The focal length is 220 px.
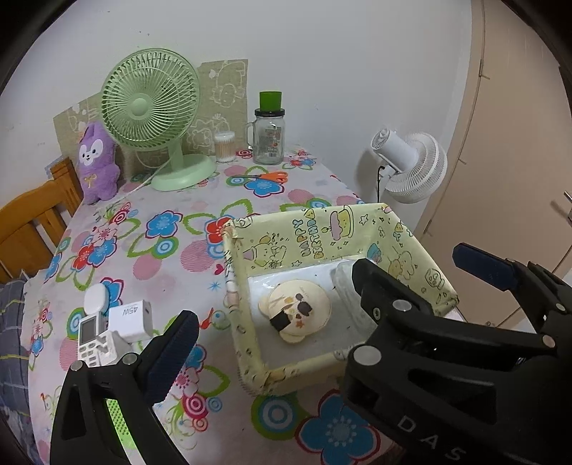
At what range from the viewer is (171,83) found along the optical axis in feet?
0.810

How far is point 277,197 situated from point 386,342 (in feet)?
1.264

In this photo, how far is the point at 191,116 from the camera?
1.059 feet

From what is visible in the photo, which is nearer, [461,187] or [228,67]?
[228,67]

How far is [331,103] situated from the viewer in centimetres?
58.5

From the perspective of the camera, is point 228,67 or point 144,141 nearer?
point 144,141

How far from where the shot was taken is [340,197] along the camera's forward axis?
0.433 metres

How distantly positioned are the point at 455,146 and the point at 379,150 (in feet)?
2.097

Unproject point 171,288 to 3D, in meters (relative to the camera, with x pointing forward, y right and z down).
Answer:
(0.263, -0.157, 0.052)

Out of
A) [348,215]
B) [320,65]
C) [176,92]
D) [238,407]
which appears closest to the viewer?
[238,407]

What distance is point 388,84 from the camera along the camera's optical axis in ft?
1.881

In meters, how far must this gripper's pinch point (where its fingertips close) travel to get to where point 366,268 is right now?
0.055

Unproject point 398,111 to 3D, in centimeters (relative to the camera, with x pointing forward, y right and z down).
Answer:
(66.8, 44.1, -55.6)

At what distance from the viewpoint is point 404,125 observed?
724mm

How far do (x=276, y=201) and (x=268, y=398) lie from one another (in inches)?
13.00

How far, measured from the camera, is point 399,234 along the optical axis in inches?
8.95

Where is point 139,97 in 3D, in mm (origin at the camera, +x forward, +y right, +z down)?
(238, -252, -257)

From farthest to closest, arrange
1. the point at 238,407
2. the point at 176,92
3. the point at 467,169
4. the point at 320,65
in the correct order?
the point at 467,169
the point at 320,65
the point at 176,92
the point at 238,407

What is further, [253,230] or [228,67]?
[228,67]

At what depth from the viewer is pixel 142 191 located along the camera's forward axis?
433 millimetres

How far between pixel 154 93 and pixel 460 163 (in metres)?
1.258

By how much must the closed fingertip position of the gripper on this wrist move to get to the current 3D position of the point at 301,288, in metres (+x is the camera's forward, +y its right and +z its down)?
(0.123, 0.016, 0.010)

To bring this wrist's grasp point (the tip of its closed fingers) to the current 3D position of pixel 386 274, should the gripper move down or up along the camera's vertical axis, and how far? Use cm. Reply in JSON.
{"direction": "up", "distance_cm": 2.4}

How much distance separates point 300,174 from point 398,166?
1.299ft

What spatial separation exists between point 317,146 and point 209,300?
0.633 meters

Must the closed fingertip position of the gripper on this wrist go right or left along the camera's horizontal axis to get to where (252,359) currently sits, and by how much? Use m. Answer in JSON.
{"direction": "left", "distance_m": 0.022}

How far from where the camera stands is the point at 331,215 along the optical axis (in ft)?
0.778
